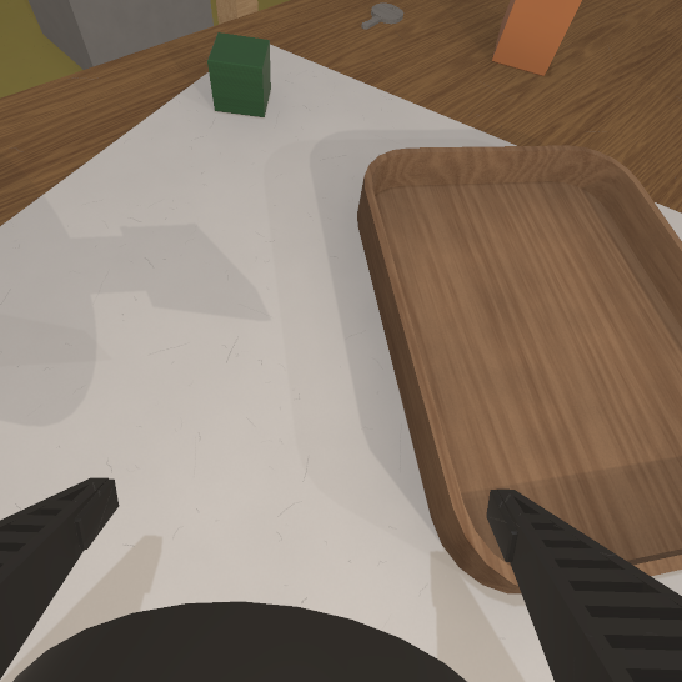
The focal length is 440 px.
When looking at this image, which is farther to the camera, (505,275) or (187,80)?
(187,80)

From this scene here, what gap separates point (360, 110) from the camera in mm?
291

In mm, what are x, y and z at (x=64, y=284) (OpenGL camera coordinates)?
(-127, 26, -201)

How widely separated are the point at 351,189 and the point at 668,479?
20.8cm

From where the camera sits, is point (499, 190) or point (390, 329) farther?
point (499, 190)

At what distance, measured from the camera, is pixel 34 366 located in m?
0.180

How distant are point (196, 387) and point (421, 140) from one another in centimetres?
21.2

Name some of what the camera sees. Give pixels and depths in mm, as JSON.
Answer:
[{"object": "key", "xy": [384, 15], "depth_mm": 357}, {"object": "cube", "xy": [240, 74], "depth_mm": 253}, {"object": "block", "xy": [535, 28], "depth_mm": 319}, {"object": "tray", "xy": [537, 345], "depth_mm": 210}]

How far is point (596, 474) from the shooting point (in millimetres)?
181

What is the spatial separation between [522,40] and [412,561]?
0.366 metres

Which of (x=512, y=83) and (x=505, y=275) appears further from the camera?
(x=512, y=83)

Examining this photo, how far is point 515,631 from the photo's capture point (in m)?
0.153

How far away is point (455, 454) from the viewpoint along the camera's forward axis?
0.178 meters

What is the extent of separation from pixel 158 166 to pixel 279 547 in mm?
209

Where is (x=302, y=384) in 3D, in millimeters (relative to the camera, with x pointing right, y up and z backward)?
(-16, -19, -190)

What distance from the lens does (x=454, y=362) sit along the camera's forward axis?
0.655 feet

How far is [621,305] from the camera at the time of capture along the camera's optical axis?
0.228 m

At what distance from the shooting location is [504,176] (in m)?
0.262
